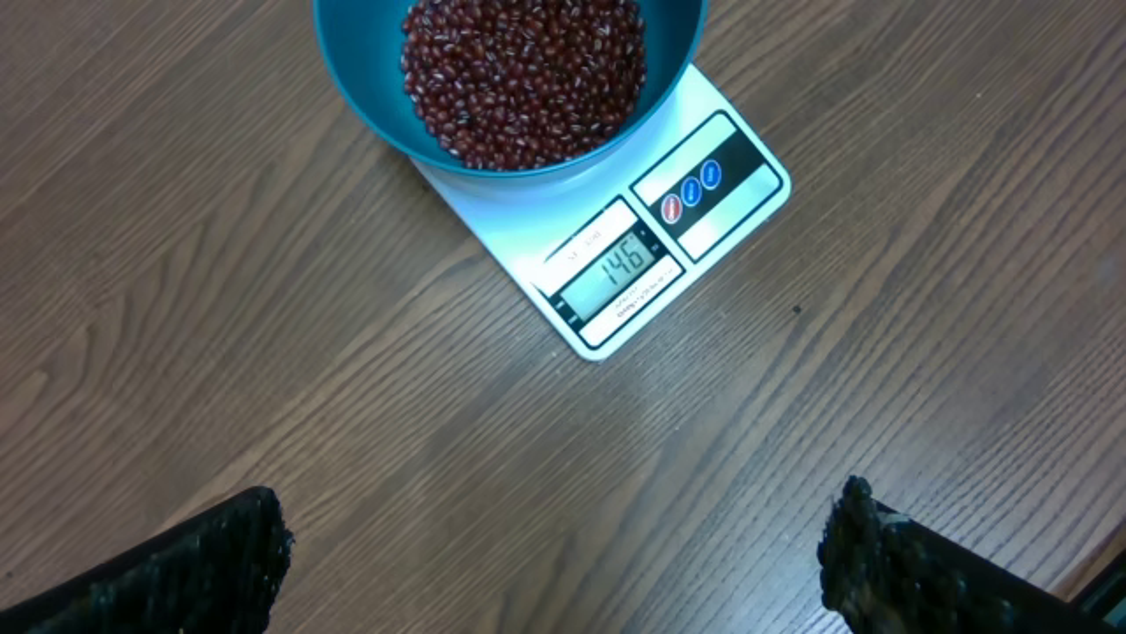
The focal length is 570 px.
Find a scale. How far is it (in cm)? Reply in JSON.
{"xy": [604, 231], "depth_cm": 31.2}
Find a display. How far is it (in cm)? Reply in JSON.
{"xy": [623, 263], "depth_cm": 31.5}
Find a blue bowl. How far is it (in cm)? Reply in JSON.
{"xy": [361, 36], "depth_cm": 26.8}
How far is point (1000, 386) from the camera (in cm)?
31.4
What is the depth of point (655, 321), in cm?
32.7
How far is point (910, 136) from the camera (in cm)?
32.8
